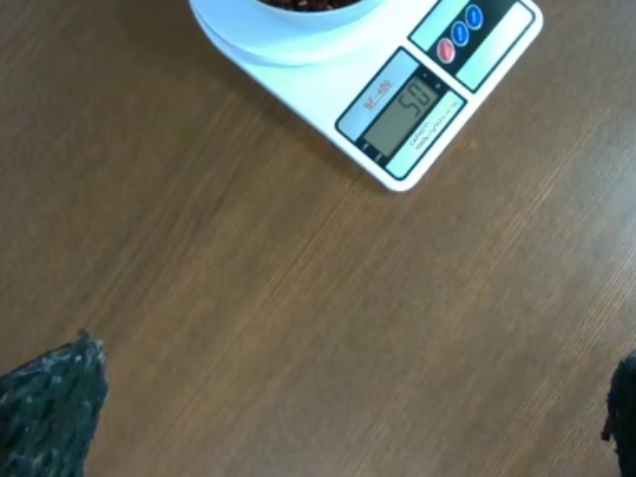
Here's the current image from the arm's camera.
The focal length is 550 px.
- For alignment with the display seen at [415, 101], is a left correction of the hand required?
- no
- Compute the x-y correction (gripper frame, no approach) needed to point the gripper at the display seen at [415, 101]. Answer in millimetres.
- 32 mm to the right and 30 mm down
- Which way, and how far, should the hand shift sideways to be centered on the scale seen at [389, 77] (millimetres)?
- 15 mm to the right
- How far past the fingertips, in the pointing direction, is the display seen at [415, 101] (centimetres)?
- 26 cm
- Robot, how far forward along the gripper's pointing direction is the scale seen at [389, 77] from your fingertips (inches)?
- 11 in
